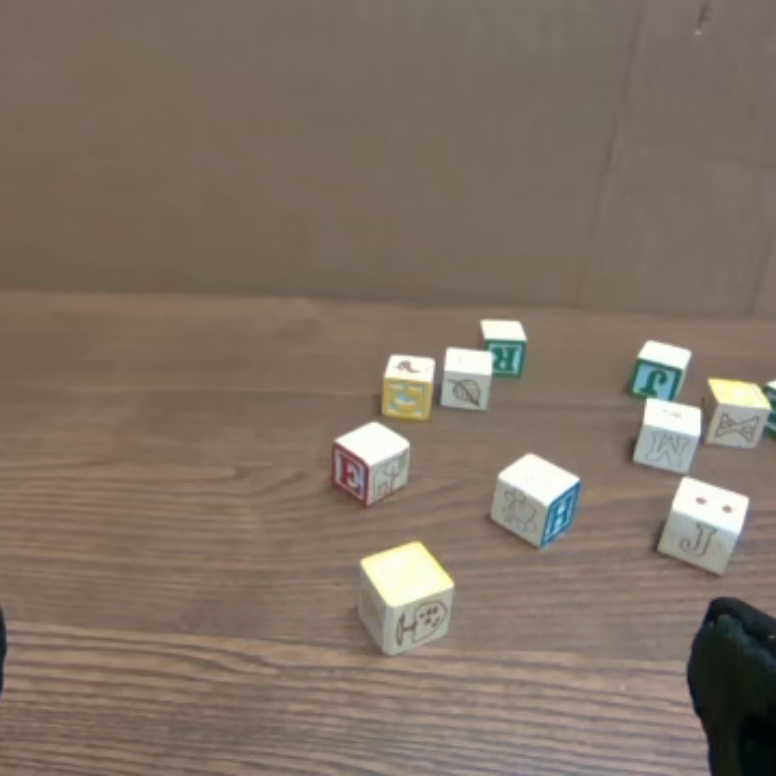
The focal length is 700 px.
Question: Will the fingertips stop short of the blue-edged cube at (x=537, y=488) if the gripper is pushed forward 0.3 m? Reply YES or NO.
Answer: NO.

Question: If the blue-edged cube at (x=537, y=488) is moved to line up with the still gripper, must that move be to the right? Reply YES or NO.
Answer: NO.

